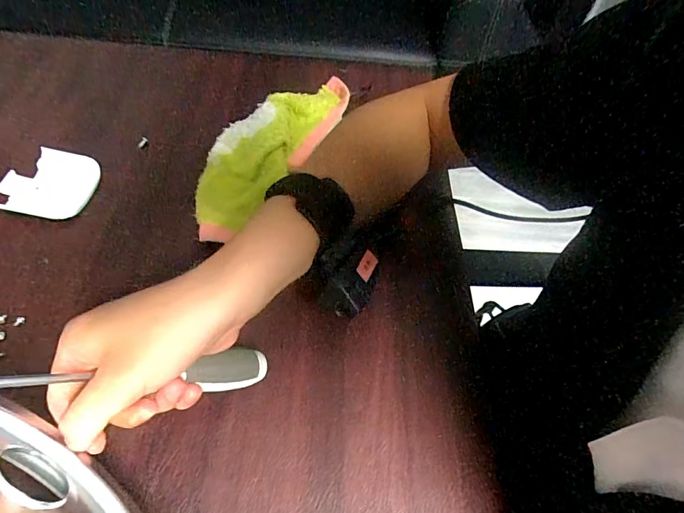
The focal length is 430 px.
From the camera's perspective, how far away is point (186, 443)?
28.1 cm

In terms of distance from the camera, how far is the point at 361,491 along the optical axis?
0.273m

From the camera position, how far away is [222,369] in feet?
0.887

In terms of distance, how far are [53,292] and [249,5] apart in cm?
26.8

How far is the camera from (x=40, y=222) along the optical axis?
375mm

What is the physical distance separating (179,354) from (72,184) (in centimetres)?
27.5

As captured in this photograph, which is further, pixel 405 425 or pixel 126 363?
pixel 405 425

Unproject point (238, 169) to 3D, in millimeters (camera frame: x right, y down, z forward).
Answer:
(-100, -84, 417)

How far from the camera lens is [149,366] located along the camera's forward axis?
8.43 inches

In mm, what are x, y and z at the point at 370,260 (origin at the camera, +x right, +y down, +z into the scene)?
(20, 3, 309)

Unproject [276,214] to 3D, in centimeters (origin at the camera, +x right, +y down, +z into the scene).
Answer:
(-4.1, -2.6, 27.0)

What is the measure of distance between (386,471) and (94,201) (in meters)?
0.340

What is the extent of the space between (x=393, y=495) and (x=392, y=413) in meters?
0.051

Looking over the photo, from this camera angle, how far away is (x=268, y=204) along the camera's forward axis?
28.1 cm

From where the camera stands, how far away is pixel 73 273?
1.169ft

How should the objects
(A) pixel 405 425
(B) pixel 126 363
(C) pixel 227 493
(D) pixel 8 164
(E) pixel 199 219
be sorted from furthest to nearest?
(D) pixel 8 164
(E) pixel 199 219
(A) pixel 405 425
(C) pixel 227 493
(B) pixel 126 363

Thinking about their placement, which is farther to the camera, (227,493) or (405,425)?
(405,425)

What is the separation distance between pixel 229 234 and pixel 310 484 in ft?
0.664

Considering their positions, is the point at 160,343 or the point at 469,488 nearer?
the point at 160,343

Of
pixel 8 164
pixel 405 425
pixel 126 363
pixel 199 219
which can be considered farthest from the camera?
pixel 8 164

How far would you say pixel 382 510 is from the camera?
0.267m

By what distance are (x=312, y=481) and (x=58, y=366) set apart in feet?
0.536

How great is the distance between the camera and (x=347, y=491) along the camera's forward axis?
10.72 inches
